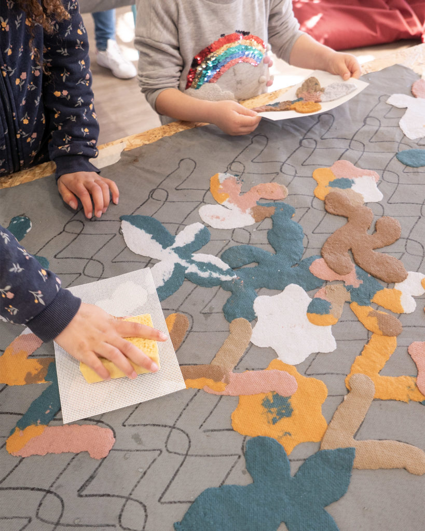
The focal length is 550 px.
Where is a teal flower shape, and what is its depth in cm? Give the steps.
Location: (268, 264)
Endpoints: (224, 316), (300, 225)
Size in the image = sqrt((300 - 224)^2 + (316 - 225)^2) = 119 px
True size ≈ 17.3 cm
Distance = focal length * true size / size in the image = 550 * 17.3 / 119 = 80.0 cm
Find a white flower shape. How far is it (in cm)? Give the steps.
Location: (290, 326)
Endpoints: (257, 297), (331, 351)
Size in the image = sqrt((331 - 257)^2 + (351 - 297)^2) = 92 px
True size ≈ 12.2 cm
Distance = focal length * true size / size in the image = 550 * 12.2 / 92 = 72.9 cm
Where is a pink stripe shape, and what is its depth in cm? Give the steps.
Location: (70, 441)
Endpoints: (13, 452), (114, 438)
Size in the image = sqrt((114 - 13)^2 + (452 - 438)^2) = 102 px
True size ≈ 12.0 cm
Distance = focal length * true size / size in the image = 550 * 12.0 / 102 = 64.7 cm
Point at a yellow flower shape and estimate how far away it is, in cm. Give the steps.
Location: (284, 411)
Endpoints: (231, 421), (324, 401)
Size in the image = sqrt((324 - 231)^2 + (421 - 401)^2) = 95 px
True size ≈ 11.4 cm
Distance = focal length * true size / size in the image = 550 * 11.4 / 95 = 66.0 cm
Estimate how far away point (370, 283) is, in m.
0.785
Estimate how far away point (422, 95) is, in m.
1.084
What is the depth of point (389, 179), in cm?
92.8
